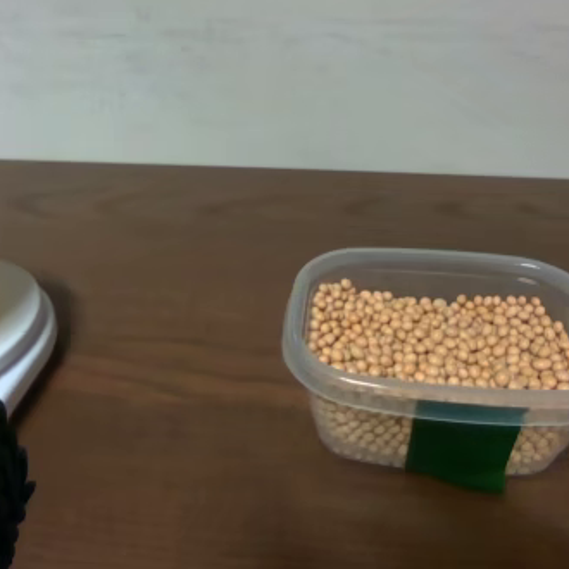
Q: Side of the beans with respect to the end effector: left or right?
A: right
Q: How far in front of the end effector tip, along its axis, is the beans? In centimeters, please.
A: 17.6
